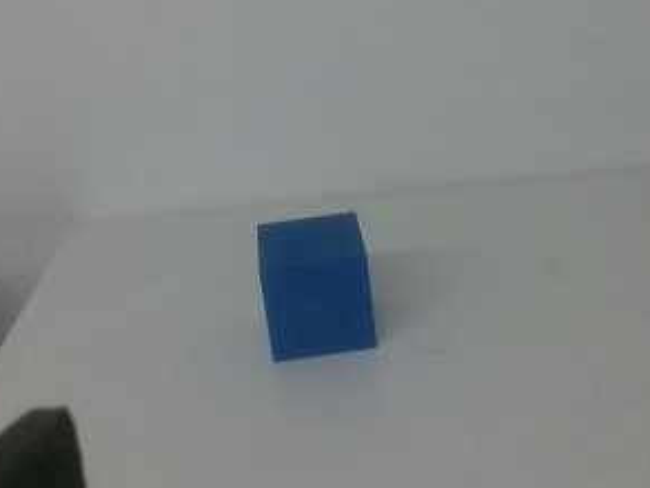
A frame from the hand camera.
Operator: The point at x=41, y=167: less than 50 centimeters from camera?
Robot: Nope.
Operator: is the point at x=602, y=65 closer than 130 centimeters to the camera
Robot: Yep.
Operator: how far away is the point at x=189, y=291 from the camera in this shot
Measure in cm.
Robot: 57.5 centimeters.
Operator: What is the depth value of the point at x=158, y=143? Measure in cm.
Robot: 65.4 centimeters.
